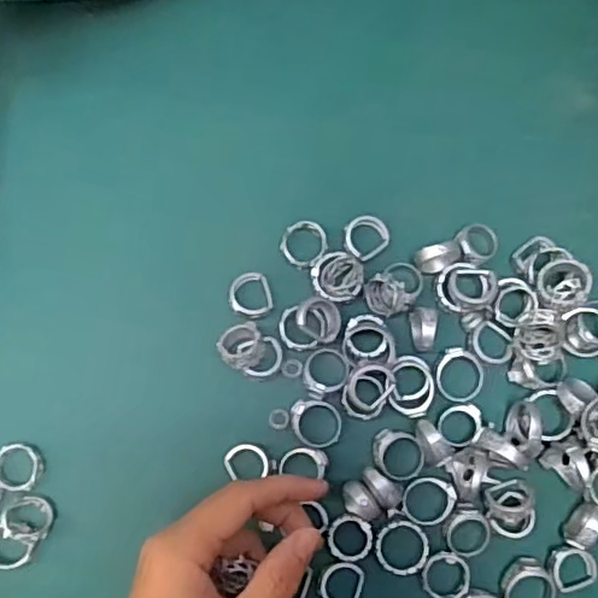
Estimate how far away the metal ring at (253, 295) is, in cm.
36.3
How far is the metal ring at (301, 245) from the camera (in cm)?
36.5
